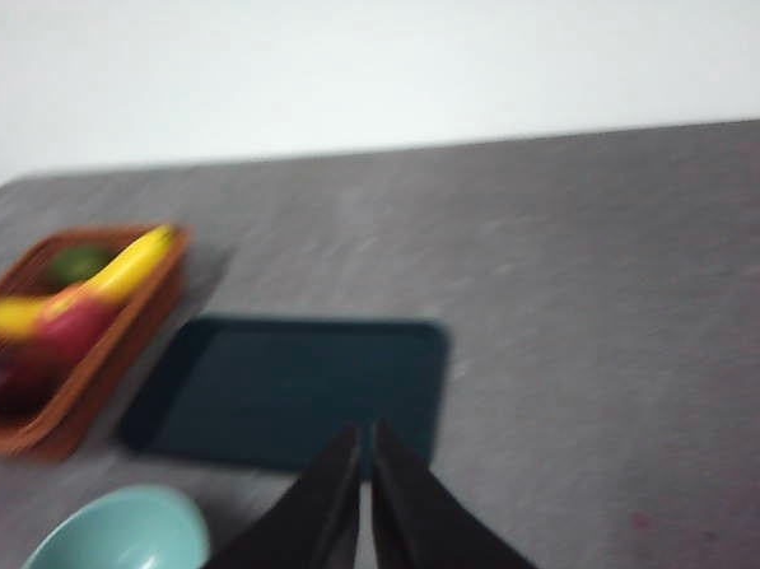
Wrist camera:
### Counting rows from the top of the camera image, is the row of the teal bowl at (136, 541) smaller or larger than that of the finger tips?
The row number is larger for the teal bowl at (136, 541).

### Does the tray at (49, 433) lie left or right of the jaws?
Left!

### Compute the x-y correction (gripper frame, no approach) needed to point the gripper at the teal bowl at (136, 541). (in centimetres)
Go 15.2 cm to the left and 21.6 cm down.

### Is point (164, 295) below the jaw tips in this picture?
No.

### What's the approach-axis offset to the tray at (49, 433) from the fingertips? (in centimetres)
Around 26.6 cm forward.

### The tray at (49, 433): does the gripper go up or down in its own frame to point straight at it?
In the gripper's own frame, pointing straight at the tray at (49, 433) requires the gripper to move down.

